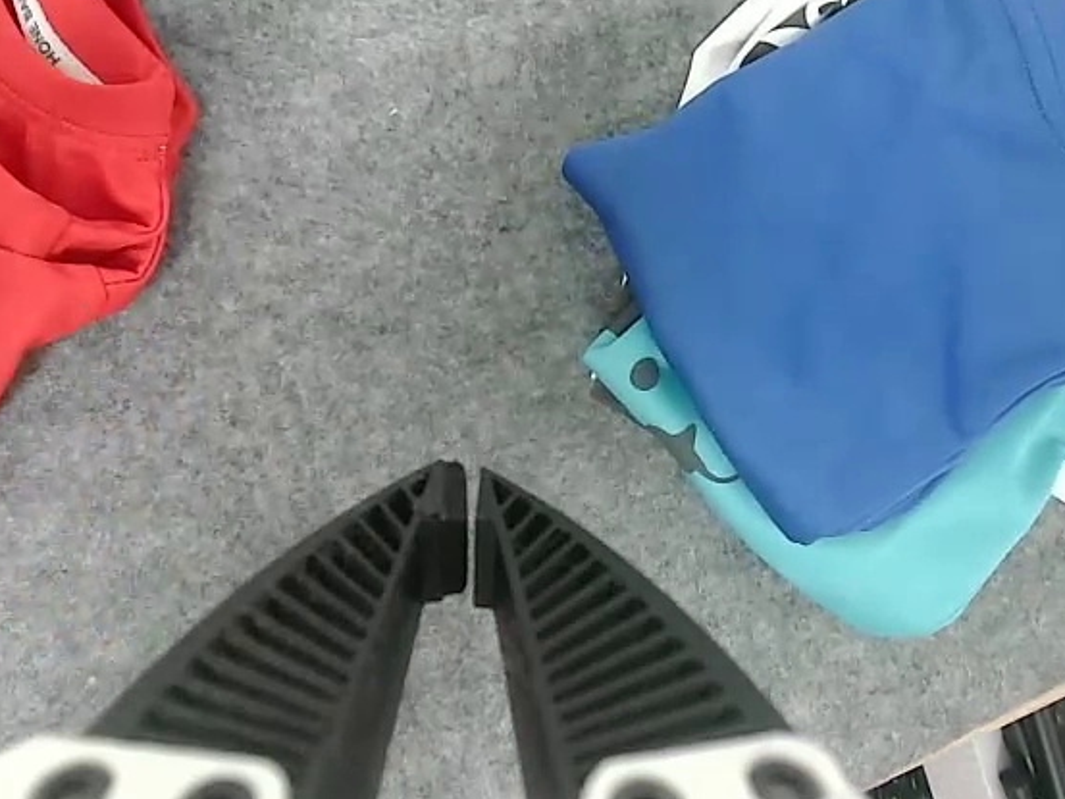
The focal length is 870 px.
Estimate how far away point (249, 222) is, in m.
0.28
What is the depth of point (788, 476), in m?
0.25
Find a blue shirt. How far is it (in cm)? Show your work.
Pixel: (871, 253)
Edge pixels: (800, 42), (999, 418)
Apparent size = sqrt((999 - 800)^2 + (418 - 42)^2) = 425 px
Actual size: about 12.9 cm
Distance = focal length * actual size / apparent size = 870 * 12.9 / 425 = 26.4 cm
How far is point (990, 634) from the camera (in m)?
0.33
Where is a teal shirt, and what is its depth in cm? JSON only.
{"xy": [909, 561], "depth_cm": 26.5}
